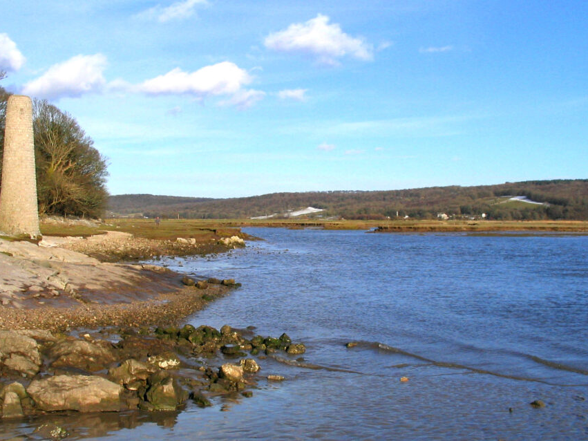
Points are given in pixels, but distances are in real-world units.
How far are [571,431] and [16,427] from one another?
7517 millimetres

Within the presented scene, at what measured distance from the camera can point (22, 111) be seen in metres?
26.3

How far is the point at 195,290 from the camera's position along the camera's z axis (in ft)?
65.9

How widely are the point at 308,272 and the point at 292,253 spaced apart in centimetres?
1507

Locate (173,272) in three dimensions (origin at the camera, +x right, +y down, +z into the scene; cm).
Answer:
(-512, 222, 2323)

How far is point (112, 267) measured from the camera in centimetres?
1960

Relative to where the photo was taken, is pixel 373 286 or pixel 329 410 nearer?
pixel 329 410

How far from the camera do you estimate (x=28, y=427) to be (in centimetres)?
679

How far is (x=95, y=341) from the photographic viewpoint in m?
10.2

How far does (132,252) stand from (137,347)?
73.0 feet

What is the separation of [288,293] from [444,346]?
30.5 feet

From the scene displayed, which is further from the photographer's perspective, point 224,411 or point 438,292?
point 438,292

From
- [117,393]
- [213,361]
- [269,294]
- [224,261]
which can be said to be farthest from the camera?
[224,261]

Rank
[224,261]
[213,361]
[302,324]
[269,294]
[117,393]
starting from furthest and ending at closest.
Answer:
[224,261], [269,294], [302,324], [213,361], [117,393]

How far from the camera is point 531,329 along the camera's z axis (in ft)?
50.5

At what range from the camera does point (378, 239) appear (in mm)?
71707

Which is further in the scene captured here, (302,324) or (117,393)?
(302,324)

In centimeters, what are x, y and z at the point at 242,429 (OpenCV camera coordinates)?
(-69, 279, 731)

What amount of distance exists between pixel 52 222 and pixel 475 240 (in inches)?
1967

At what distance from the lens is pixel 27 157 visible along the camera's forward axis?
26.4 m

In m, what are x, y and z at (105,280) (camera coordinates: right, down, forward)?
(-5.89, 1.89, 16.95)

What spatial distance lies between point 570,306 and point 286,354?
12.2 metres

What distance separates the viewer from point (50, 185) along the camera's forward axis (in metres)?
44.2
